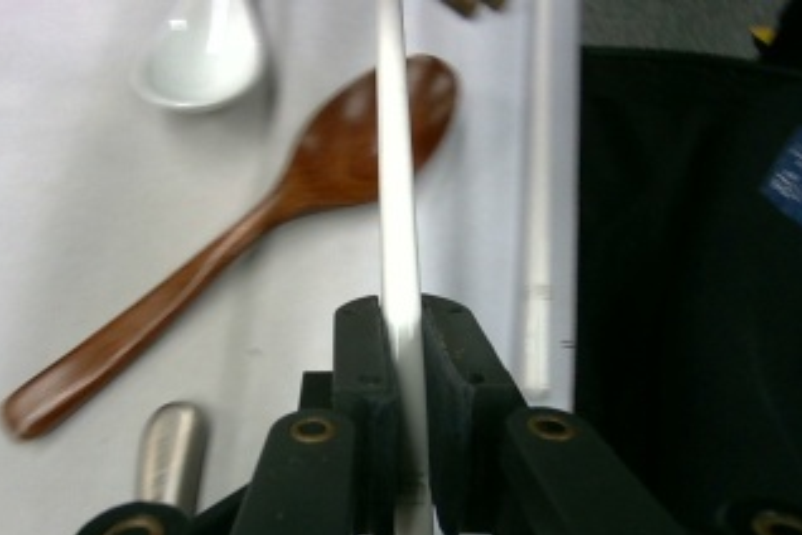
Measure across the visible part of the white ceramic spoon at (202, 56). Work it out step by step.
Physical span ~ 4.3 cm
Endpoints: (145, 56), (266, 56)
Span in pixels = 266 - 145 = 121 px
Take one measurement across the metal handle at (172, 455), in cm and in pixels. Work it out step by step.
Physical span ~ 2.0 cm
Endpoints: (138, 450), (203, 460)
Span in pixels = sqrt((203 - 138)**2 + (460 - 450)**2) = 66 px
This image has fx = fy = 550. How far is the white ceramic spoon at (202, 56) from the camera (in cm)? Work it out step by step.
Distance = focal length * physical span / span in pixels = 550 * 4.3 / 121 = 19.5 cm
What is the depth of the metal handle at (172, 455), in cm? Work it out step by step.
Distance = focal length * physical span / span in pixels = 550 * 2.0 / 66 = 16.7 cm
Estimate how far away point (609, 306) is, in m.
0.223
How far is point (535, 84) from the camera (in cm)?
20.5
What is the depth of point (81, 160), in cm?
19.7
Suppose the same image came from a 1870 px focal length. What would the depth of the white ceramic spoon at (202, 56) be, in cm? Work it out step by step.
Distance = focal length * physical span / span in pixels = 1870 * 4.3 / 121 = 66.5 cm
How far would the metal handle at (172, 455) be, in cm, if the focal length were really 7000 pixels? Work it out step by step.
Distance = focal length * physical span / span in pixels = 7000 * 2.0 / 66 = 212.1 cm
